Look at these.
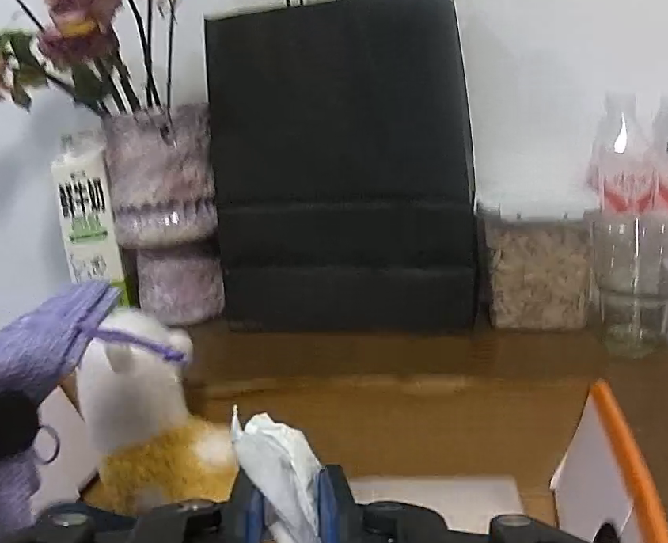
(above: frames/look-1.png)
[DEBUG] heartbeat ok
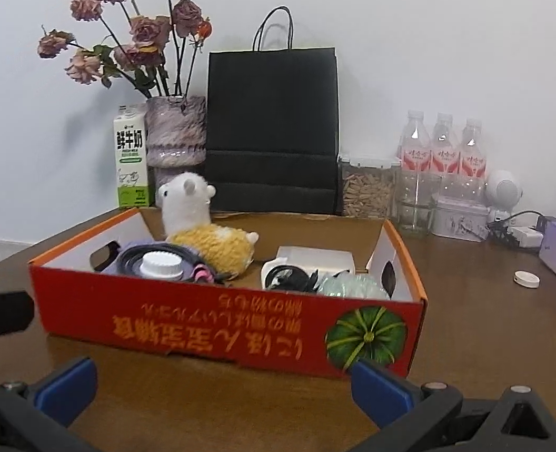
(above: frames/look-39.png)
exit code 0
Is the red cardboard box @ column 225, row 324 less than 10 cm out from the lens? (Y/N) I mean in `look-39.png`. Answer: N
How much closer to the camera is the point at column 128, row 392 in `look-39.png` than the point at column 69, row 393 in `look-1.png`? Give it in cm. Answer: 9.8 cm
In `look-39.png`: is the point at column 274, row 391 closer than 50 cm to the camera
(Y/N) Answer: Y
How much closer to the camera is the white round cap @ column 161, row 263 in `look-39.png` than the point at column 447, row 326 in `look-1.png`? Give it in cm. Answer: 19.1 cm
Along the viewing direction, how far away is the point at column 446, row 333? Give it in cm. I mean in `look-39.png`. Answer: 35.3 cm
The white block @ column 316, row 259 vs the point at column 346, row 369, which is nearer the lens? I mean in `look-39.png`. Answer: The point at column 346, row 369
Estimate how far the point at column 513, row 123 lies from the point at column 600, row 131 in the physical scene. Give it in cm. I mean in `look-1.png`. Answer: 9.4 cm
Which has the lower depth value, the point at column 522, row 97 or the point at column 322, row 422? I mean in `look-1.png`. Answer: The point at column 322, row 422
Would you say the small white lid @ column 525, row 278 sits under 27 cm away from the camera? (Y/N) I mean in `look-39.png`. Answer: N
